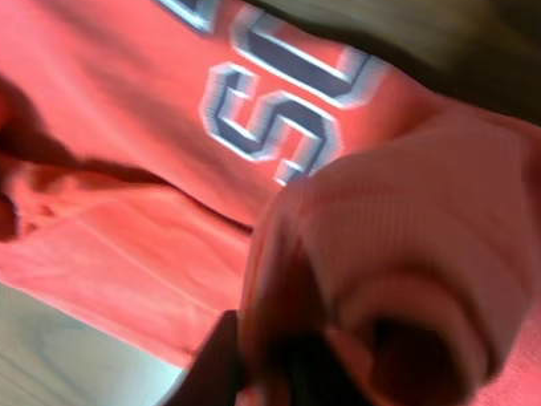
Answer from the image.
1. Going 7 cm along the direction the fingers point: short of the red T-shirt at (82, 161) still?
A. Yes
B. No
A.
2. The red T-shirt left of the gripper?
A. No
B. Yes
B.
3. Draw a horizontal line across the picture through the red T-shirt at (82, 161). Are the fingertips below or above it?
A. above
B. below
B.
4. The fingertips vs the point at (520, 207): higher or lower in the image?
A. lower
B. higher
A.
